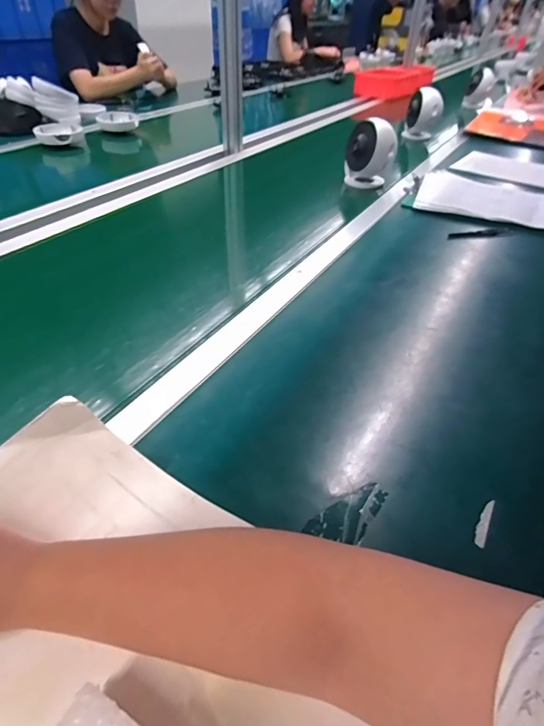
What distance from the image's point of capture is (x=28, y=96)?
1.18 meters

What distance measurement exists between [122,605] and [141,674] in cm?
5.3

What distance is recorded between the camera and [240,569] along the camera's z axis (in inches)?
9.69

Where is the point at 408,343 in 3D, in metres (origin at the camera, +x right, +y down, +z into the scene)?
(0.170, -0.024, 0.516)

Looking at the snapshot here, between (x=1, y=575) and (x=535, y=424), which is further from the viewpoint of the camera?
(x=535, y=424)

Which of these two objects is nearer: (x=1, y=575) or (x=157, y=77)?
(x=1, y=575)

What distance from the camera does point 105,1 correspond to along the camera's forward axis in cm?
140.4

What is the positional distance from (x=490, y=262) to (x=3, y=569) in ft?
2.37

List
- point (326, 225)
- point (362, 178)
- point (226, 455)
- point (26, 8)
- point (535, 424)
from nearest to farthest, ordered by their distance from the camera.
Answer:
point (226, 455), point (535, 424), point (326, 225), point (362, 178), point (26, 8)

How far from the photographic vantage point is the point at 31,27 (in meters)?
2.01

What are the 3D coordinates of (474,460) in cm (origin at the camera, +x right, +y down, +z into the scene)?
(19.1, 9.2, 39.3)

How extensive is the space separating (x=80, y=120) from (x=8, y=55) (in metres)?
1.28

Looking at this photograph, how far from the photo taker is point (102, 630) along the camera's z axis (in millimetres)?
244

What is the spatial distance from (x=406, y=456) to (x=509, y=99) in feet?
6.93

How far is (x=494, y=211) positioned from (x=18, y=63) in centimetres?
236.6

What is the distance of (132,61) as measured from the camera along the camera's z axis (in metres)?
1.53

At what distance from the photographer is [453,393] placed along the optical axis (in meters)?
0.46

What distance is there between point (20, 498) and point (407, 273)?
0.59 m

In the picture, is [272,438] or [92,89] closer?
[272,438]

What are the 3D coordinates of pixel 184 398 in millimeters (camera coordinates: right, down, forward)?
(-91, 37, 436)

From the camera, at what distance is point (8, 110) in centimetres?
113.0

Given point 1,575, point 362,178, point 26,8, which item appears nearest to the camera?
point 1,575

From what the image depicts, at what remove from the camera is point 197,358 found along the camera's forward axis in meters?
0.49
